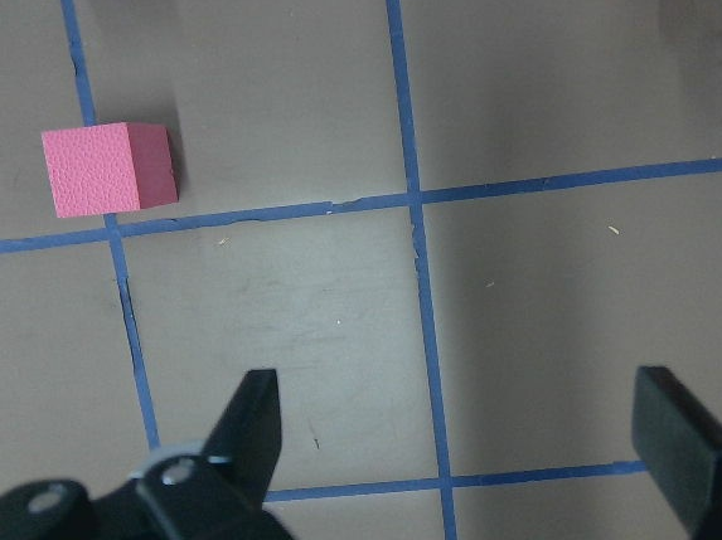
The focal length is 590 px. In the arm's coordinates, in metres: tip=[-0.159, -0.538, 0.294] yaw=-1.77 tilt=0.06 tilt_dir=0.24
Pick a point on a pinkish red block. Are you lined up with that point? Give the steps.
Pinkish red block: pixel (105, 168)
Where the gripper would land: (448, 229)
Error right in the picture: about -0.228 m
Error up in the picture: about 0.052 m
Picture right, in the arm's axes = (cos(yaw), sin(yaw)) = (cos(-1.77), sin(-1.77)) = (-0.198, -0.980)
Picture up, in the arm's axes = (-sin(yaw), cos(yaw)) = (0.980, -0.198)
Move = error right * picture right + error up * picture up = -0.228 * (-0.198, -0.980) + 0.052 * (0.980, -0.198) = (0.096, 0.213) m
New position = tip + move = (-0.159, -0.538) + (0.096, 0.213) = (-0.063, -0.325) m
Length of the move = sqrt(0.096^2 + 0.213^2) = 0.234 m
Lined up (within 0.02 m)? 0.234 >= 0.02, so no
